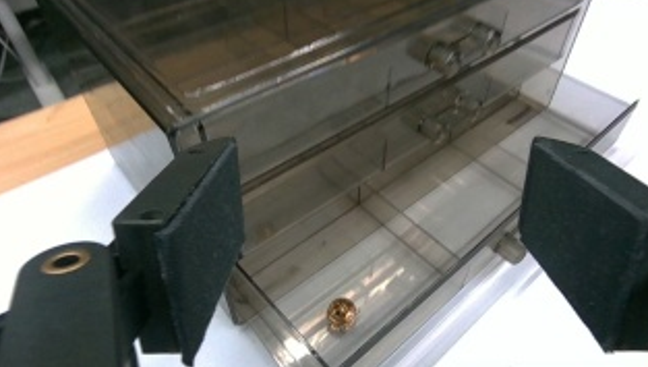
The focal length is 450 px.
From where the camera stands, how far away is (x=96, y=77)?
165 mm

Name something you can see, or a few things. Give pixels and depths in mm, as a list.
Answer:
- small golden bead [342, 314]: 179 mm

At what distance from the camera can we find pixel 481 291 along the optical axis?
0.196 metres

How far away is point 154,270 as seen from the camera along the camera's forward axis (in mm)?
73

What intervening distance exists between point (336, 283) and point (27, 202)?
0.169 metres

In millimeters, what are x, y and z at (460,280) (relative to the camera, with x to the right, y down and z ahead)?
(56, 40, 181)

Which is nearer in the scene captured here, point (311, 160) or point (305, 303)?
point (311, 160)

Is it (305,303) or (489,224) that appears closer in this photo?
(305,303)

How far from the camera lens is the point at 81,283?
0.213 feet

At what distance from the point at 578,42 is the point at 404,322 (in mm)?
304

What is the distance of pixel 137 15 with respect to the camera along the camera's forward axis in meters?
0.206

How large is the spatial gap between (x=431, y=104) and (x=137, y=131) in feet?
0.380

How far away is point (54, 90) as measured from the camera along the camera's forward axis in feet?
4.681

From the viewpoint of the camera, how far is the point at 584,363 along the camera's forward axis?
0.558 feet

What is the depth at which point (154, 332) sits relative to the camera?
76mm

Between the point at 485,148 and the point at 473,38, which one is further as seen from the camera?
the point at 485,148

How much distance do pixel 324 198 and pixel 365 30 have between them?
0.216 feet

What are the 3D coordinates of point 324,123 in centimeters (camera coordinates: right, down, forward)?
(0.0, -2.1, 15.6)
